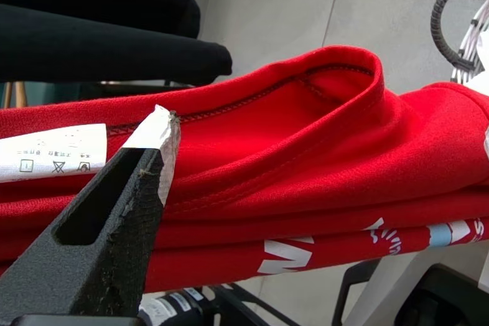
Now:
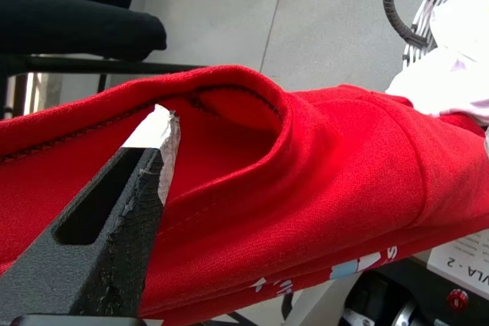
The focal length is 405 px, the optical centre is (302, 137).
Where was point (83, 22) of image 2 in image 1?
[163, 55]
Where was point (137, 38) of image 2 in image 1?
[208, 65]
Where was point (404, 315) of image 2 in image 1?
out of view
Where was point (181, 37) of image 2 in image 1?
[236, 63]
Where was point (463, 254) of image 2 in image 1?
out of view
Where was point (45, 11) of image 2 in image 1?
[133, 46]
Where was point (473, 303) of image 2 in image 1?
out of view
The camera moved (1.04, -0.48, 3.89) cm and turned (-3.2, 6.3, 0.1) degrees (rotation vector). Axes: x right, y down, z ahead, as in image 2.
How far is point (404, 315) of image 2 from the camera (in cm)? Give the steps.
Match in image 1: out of view, so can't triangulate
Estimated depth ≈ 66.3 cm
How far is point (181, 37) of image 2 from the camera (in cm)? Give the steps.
Match in image 1: (236, 63)
Lens distortion: small
Corrected for the turn = (236, 63) rotated by (3.2, -6.3, -0.1) degrees = (188, 37)
Shift in x = 188 − 181 = 7 px, too small to triangulate
Estimated depth ≈ 133.1 cm
